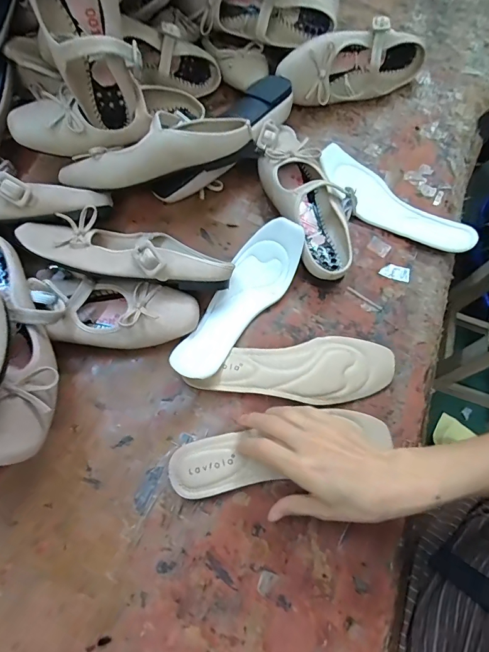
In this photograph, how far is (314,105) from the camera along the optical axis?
0.585 metres

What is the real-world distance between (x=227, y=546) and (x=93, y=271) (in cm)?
31.4

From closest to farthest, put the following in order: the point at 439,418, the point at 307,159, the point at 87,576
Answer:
1. the point at 87,576
2. the point at 307,159
3. the point at 439,418

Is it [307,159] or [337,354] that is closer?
[337,354]

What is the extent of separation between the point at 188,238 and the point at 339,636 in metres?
0.455

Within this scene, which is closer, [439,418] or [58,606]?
[58,606]

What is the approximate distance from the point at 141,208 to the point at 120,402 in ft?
0.849

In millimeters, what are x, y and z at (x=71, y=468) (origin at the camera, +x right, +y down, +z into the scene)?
(-178, 147, 387)

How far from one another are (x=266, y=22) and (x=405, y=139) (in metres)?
0.272

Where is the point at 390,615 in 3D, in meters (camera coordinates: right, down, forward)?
(0.135, 0.269, 0.349)

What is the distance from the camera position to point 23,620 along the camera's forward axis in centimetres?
33.6

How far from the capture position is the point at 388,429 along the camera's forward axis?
409mm

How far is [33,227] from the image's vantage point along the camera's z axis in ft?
1.391

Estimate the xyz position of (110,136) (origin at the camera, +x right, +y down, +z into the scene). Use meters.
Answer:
(-0.166, -0.236, 0.469)

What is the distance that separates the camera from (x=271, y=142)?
0.499 metres

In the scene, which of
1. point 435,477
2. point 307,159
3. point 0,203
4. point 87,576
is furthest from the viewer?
point 307,159

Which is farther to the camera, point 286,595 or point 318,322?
point 318,322

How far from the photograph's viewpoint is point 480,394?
37.10 inches

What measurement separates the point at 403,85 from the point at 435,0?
0.270 meters

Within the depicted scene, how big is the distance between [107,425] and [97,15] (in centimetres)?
44.6

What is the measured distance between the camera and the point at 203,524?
1.215ft

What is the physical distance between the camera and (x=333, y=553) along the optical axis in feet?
1.204

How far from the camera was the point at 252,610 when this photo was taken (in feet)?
1.141
